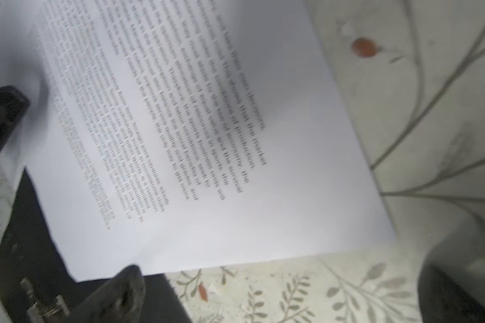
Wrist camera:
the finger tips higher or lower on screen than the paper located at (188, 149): Lower.
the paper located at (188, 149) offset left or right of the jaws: 4.7 cm to the left.
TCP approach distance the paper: 5.9 cm.
